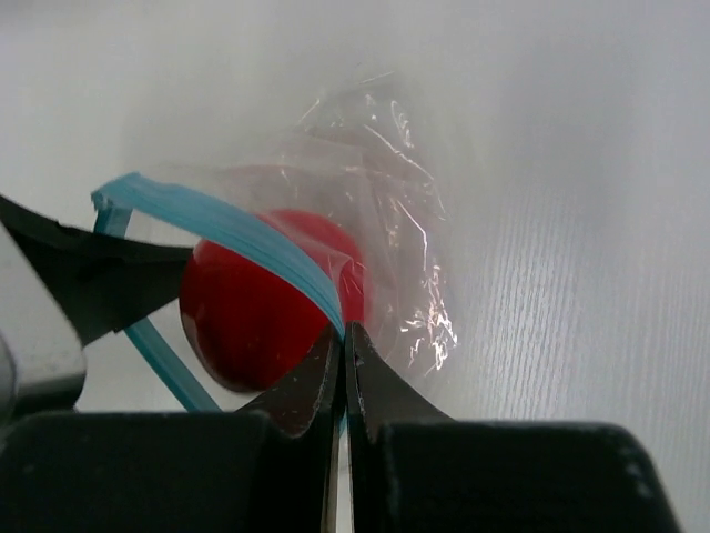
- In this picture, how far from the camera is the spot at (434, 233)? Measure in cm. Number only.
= 22.7
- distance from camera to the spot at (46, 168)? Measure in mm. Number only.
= 265
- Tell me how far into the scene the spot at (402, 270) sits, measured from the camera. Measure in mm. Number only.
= 230
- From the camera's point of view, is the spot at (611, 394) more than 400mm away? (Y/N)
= N.
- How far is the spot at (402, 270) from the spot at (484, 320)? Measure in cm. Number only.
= 5.0
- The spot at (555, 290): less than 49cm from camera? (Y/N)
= Y.
